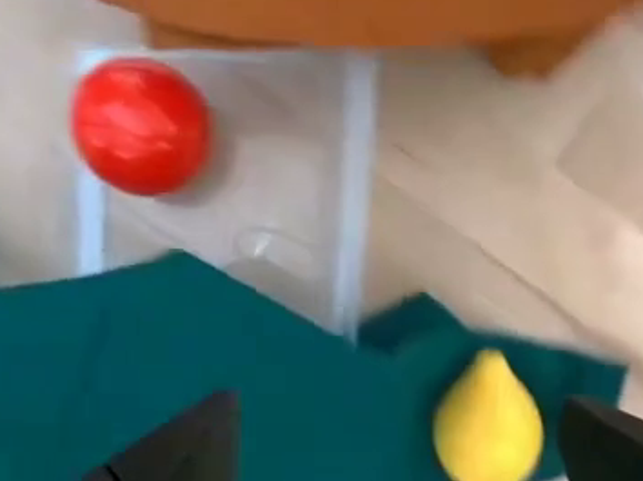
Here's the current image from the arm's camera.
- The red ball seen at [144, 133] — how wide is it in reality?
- 5.5cm.
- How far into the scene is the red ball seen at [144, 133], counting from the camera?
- 22.7cm.
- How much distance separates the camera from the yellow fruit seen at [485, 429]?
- 23.6cm.
